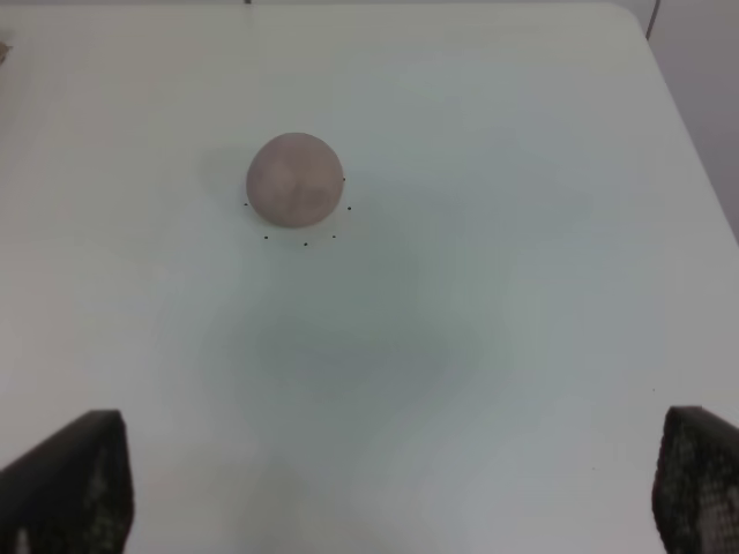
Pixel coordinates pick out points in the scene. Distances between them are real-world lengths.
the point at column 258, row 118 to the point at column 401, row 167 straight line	132 millimetres
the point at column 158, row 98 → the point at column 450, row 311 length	323 millimetres
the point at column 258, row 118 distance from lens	580 millimetres
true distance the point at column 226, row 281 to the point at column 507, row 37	370 millimetres
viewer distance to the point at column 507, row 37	655 millimetres
